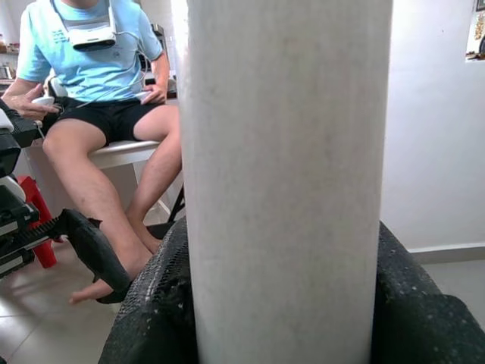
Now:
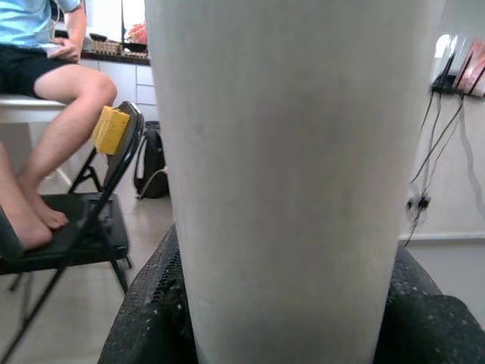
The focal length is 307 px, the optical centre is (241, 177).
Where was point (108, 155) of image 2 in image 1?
hidden
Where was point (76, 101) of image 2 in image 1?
[167, 137]
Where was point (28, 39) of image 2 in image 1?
[125, 92]
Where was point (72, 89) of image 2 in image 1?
[163, 127]
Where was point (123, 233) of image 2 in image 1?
hidden
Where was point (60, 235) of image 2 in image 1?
hidden
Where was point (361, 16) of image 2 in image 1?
out of view
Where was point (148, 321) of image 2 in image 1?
on the gripper
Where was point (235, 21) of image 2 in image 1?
out of view
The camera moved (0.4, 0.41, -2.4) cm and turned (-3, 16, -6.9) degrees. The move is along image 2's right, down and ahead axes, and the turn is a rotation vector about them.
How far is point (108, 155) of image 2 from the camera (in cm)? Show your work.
Same point in image 1: hidden, so can't triangulate
Depth by eye ≈ 91.9 cm
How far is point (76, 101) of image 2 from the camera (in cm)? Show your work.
Same point in image 1: (167, 137)
Lens distortion: small
With the camera's turn undone = (167, 137) rotated by (3, -16, 6.9) degrees = (73, 100)
Parallax in x = 73 - 76 = -3 px, too small to triangulate
Depth by eye ≈ 100.4 cm
